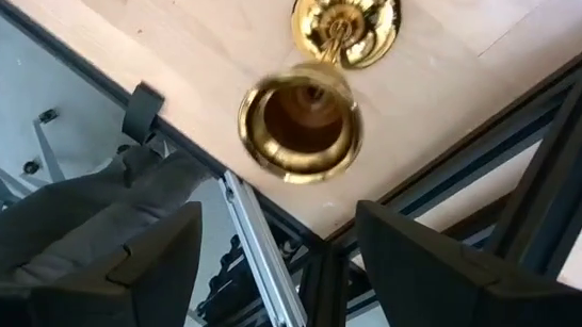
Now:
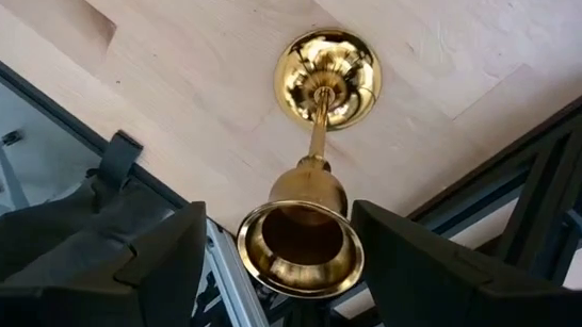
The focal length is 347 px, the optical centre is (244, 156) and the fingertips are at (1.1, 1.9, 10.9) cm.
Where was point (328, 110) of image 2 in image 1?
[345, 46]
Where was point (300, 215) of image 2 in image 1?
[305, 116]
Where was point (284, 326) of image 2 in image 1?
[303, 276]
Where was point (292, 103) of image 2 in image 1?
[309, 44]
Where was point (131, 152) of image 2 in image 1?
[153, 105]
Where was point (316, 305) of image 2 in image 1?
[335, 256]
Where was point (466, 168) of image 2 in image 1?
[494, 107]
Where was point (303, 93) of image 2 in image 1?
[320, 34]
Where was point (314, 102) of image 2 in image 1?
[331, 40]
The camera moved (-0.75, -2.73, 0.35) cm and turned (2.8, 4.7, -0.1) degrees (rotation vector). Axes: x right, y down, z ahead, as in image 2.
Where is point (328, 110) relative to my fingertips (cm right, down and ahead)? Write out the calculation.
Same point in image 1: (345, 46)
Lens distortion: small
With the camera's turn undone = (345, 46) rotated by (-2.8, -4.7, 0.1) degrees = (314, 67)
Shift in y = 67 − 110 = -43 px
Pixels from centre = 67 − 156 = -89 px
Depth = (focal length × move down − pixels from centre × move ahead) / shift = (347 × (-2.73) − (-89) × 0.35) / (-43) = (-947.31 − (-31.15)) / (-43) = -916.16 / (-43) = 21.3 cm
Right of the camera = (x − centre x) × depth / focal length = (328 − 244) × 21.3 / 347 = 5.2 cm
Down from the camera = (y − centre y) × depth / focal length = (110 − 156) × 21.3 / 347 = -2.8 cm
From the fingertips = (right, down, depth) − fingertips = (5.2, -2.8, 21.3) − (1.1, 1.9, 10.9) = (4.1, -4.7, 10.4) cm
Between the fingers? no
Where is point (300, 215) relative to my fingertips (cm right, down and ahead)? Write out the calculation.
Same point in image 1: (305, 116)
Lens distortion: small
With the camera's turn undone = (305, 116) rotated by (-2.8, -4.7, 0.1) degrees = (276, 134)
Shift in y = 134 − 215 = -81 px
Pixels from centre = 134 − 156 = -22 px
Depth = (focal length × move down − pixels from centre × move ahead) / shift = (347 × (-2.73) − (-22) × 0.35) / (-81) = (-947.31 − (-7.7)) / (-81) = -939.61 / (-81) = 11.6 cm
Right of the camera = (x − centre x) × depth / focal length = (300 − 244) × 11.6 / 347 = 1.9 cm
Down from the camera = (y − centre y) × depth / focal length = (215 − 156) × 11.6 / 347 = 2.0 cm
From the fingertips = (right, down, depth) − fingertips = (1.9, 2.0, 11.6) − (1.1, 1.9, 10.9) = (0.8, 0.1, 0.7) cm
Between the fingers? maybe
